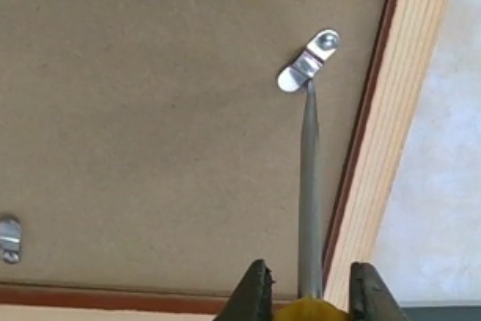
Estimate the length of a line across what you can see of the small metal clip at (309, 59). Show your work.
Physical size ≈ 2.4 cm
Edges: (282, 89), (336, 33)
Size in pixels = √((336 - 282)² + (89 - 33)²) = 78 px
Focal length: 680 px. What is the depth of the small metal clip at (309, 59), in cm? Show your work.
Depth = focal length · physical size / size in pixels = 680 · 2.4 / 78 = 20.9 cm
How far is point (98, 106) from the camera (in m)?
0.210
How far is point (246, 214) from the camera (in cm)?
24.3
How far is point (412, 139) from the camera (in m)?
0.239
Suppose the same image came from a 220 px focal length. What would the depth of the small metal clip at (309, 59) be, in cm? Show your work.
Depth = focal length · physical size / size in pixels = 220 · 2.4 / 78 = 6.8 cm
